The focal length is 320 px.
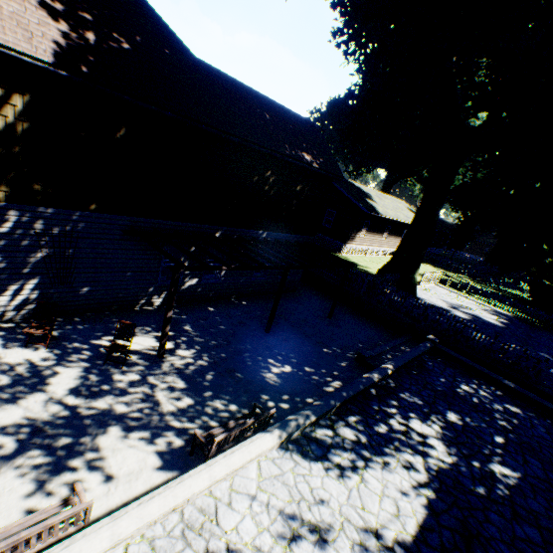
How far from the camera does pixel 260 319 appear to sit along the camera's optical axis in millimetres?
14263

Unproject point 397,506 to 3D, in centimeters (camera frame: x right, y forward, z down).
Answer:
(231, 589, 442)

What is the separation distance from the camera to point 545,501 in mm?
7135

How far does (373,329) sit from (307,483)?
40.3 ft

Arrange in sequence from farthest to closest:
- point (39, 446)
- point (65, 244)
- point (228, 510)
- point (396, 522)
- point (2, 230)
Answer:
point (65, 244) → point (2, 230) → point (39, 446) → point (396, 522) → point (228, 510)

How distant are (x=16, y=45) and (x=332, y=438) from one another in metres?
11.3

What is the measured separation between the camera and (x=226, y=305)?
48.0 ft

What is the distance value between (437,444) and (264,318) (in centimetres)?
835

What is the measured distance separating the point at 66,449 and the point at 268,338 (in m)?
7.75

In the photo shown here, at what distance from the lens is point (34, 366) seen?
7.92 m

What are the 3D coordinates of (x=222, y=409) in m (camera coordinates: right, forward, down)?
(-1.46, 8.38, 3.59)

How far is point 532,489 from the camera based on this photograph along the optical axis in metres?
7.39

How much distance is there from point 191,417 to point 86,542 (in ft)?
13.4

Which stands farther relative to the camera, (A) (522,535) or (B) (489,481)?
(B) (489,481)

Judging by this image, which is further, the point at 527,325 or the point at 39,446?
the point at 527,325

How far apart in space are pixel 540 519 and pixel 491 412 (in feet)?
13.4

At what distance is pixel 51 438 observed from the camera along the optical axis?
6269 millimetres

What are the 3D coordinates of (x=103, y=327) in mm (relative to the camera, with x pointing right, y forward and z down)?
(-5658, 10328, 1701)

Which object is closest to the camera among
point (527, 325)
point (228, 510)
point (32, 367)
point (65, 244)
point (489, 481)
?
point (228, 510)

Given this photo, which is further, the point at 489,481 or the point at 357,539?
the point at 489,481

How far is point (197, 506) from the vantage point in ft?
15.9

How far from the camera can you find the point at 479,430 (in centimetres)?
913

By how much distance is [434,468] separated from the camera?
7.11m
